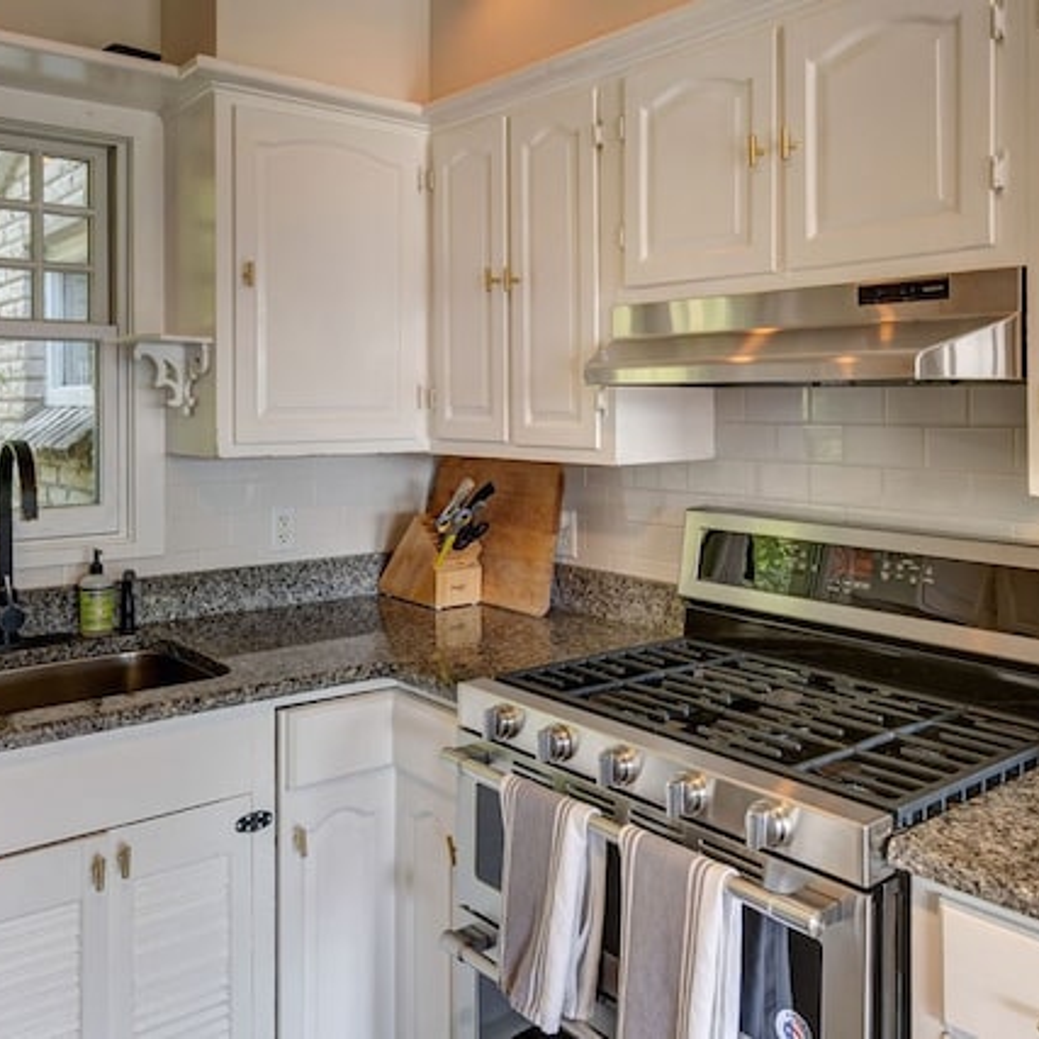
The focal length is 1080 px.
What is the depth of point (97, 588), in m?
2.461
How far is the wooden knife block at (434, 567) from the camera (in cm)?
280.9
